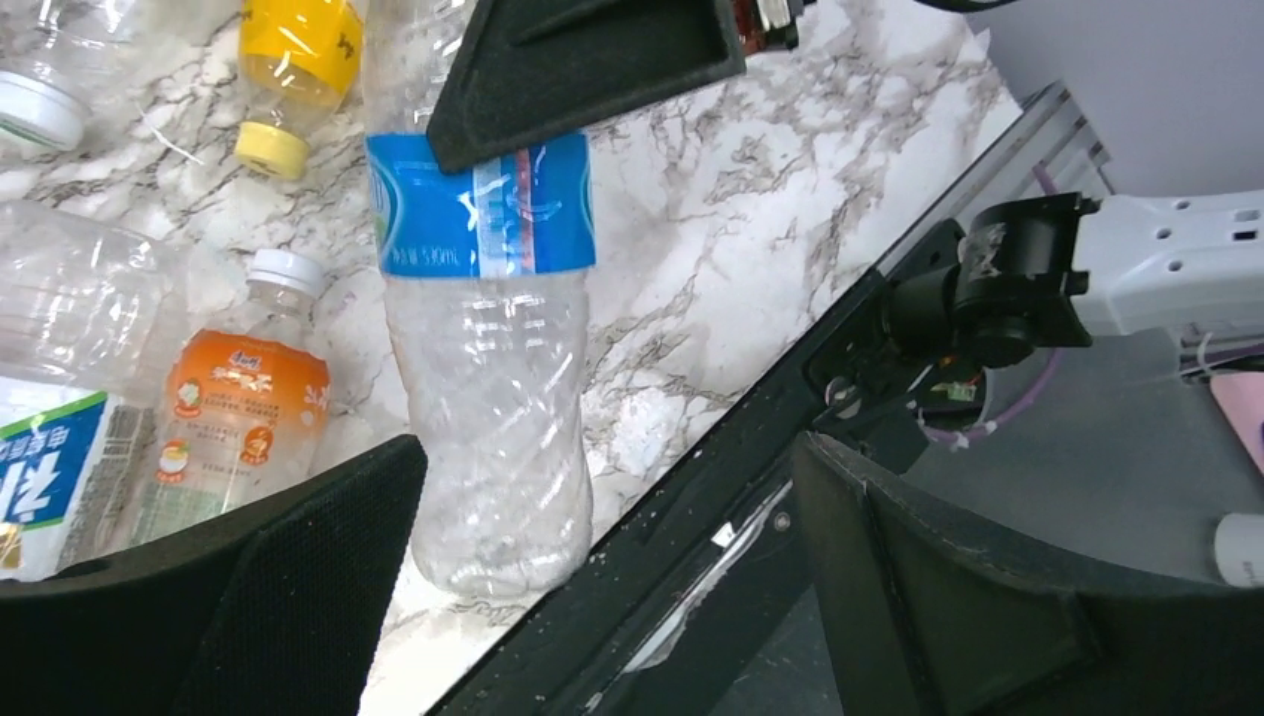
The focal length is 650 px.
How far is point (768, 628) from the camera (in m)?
0.415
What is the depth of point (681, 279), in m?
0.423
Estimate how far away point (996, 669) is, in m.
0.068
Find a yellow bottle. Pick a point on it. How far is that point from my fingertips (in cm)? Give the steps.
Where the fingertips would meet: pixel (605, 447), depth ≈ 14.9 cm
Yellow bottle: pixel (300, 33), depth ≈ 30.3 cm
Forward = object depth − fingertip depth = 30.3 − 14.9 = 15.4 cm
Right of the fingertips ≈ -15.2 cm
Down from the fingertips ≈ -17.6 cm
Straight-line distance = √(forward² + right² + down²) = √(15.4² + (-15.2)² + (-17.6)²) = 27.9 cm
